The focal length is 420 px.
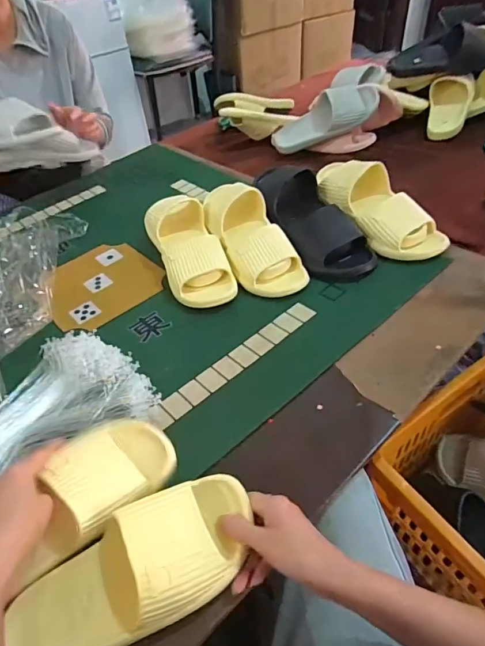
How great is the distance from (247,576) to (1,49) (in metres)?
1.37

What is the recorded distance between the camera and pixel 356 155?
1059 mm

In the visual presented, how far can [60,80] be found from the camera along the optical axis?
119.6cm

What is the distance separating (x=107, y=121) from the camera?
1278 millimetres

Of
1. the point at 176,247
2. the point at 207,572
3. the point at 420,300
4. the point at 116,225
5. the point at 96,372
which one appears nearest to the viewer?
the point at 207,572

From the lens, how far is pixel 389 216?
2.414 ft

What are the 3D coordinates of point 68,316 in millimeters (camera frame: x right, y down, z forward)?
(-299, -10, 707)

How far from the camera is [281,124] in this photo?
3.756 ft

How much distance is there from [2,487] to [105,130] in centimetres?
118.5

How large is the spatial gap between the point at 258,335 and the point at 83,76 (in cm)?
106.6

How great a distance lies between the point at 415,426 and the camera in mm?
677

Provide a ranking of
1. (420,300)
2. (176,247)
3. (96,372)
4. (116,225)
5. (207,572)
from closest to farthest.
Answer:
(207,572) < (96,372) < (420,300) < (176,247) < (116,225)

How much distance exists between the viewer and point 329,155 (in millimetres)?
1104

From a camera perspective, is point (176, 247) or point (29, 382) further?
point (176, 247)

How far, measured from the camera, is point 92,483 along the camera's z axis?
39.2cm

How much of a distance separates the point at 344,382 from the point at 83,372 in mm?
357

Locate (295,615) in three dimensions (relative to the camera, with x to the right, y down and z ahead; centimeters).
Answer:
(5.9, 32.4, 44.2)

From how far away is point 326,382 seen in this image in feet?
1.84

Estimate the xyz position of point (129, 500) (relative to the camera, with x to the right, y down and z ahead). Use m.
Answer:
(-0.114, 0.179, 0.402)

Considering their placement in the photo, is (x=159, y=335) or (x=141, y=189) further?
(x=141, y=189)

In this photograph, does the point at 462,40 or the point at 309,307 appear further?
the point at 462,40

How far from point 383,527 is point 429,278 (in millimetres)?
393

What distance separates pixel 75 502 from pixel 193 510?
11.1 centimetres
